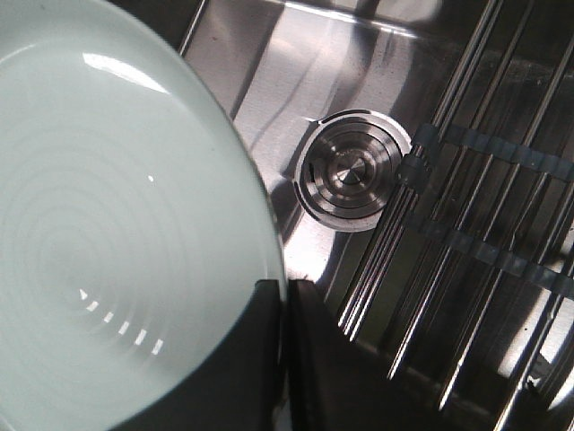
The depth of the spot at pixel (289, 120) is 523 millimetres.
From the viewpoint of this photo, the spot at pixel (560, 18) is 339 millimetres away.
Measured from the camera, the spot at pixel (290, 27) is 541 millimetres away.
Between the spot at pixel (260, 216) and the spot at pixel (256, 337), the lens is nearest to the spot at pixel (256, 337).
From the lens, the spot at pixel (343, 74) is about 509 millimetres away.
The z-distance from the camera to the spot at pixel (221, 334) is 134 millimetres.
